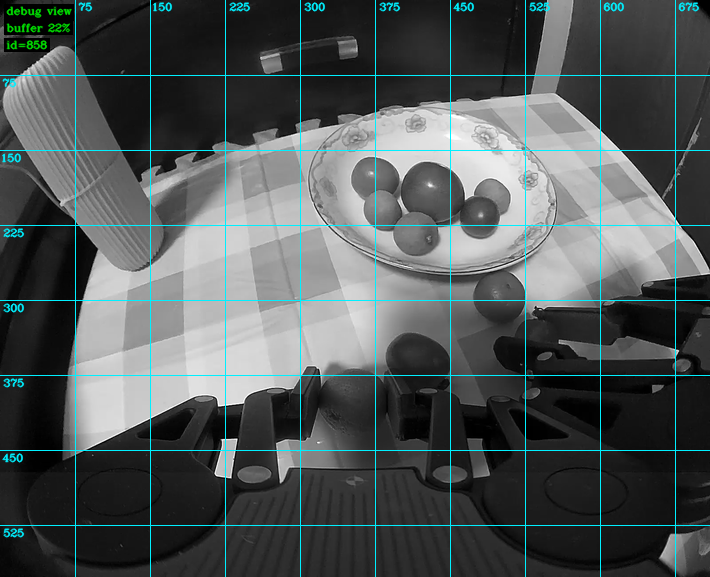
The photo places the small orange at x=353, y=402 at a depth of 13.4cm.
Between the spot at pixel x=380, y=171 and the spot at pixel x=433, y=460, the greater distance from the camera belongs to the spot at pixel x=380, y=171.
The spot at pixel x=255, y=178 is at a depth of 27.8cm.
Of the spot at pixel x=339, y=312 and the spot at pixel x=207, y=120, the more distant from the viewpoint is the spot at pixel x=207, y=120.
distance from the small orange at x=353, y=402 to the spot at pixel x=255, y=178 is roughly 22.8cm
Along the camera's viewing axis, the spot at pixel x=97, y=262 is 24.4cm out.
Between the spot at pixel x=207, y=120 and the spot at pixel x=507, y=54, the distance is 34.6cm.
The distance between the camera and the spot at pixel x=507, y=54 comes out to 27.5cm.
